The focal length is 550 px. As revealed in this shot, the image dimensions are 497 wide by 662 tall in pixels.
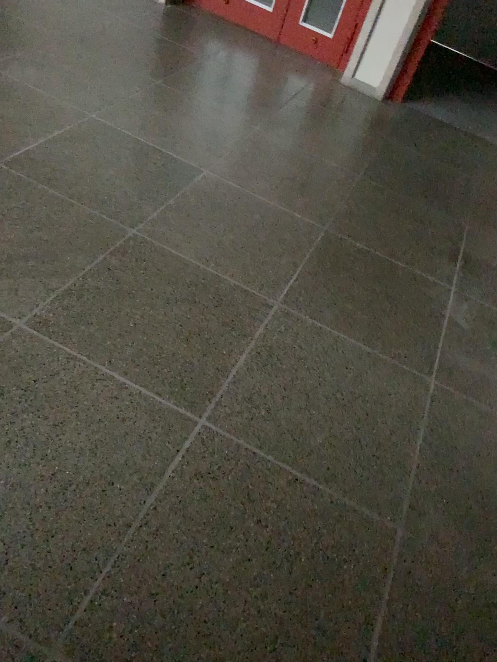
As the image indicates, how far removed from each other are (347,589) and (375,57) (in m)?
3.79

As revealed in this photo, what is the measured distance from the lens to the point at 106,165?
2.59m

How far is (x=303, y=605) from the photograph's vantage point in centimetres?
140

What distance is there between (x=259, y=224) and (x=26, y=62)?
1.73 m

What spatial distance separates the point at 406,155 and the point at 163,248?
216cm

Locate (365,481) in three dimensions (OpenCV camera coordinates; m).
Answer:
(0.37, 0.49, 1.72)

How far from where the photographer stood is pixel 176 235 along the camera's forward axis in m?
2.36

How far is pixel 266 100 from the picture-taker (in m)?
3.67

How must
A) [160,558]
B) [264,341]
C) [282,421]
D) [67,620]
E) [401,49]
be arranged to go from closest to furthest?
[67,620]
[160,558]
[282,421]
[264,341]
[401,49]

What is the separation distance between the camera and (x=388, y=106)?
428 centimetres

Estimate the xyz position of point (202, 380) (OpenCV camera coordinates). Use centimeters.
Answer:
(-15, 19, 183)

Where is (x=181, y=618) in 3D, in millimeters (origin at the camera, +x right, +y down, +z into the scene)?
(-158, 701, 1309)

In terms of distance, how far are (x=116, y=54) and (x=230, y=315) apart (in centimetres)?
233

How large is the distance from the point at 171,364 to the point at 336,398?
59 cm

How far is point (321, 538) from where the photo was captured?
1.54 m

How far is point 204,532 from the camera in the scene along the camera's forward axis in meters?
1.47

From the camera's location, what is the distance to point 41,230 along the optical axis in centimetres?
215

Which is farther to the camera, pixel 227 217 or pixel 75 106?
pixel 75 106

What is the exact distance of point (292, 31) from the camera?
14.5 ft

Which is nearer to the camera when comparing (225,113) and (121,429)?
(121,429)

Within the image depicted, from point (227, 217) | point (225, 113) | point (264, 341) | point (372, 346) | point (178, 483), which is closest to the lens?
point (178, 483)

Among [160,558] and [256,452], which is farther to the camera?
[256,452]

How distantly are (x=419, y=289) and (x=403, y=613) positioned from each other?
1.49m
